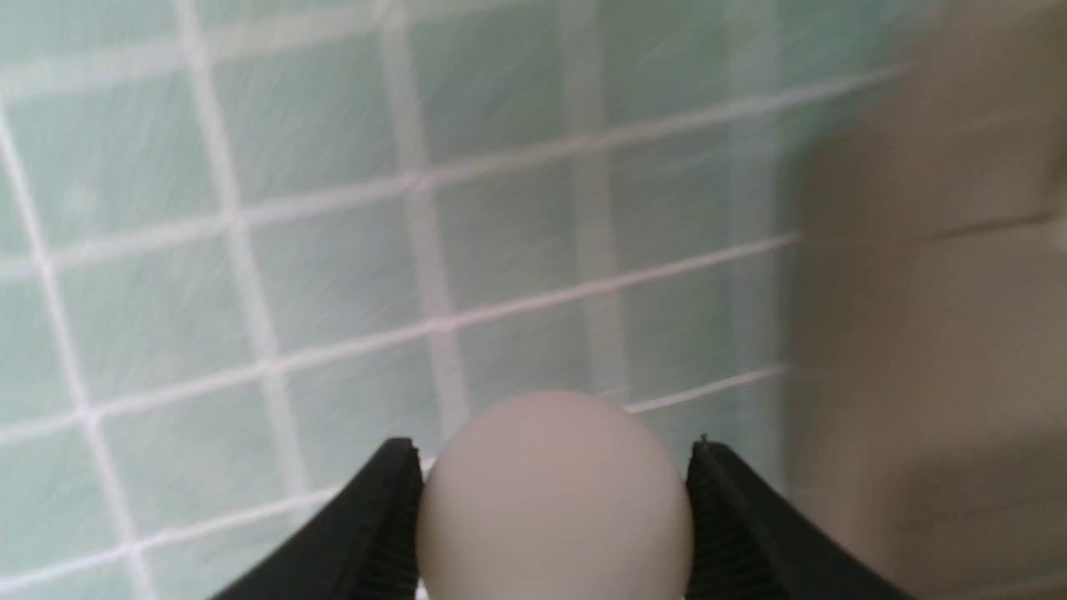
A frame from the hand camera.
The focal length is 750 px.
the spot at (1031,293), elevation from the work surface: 0.000 m.
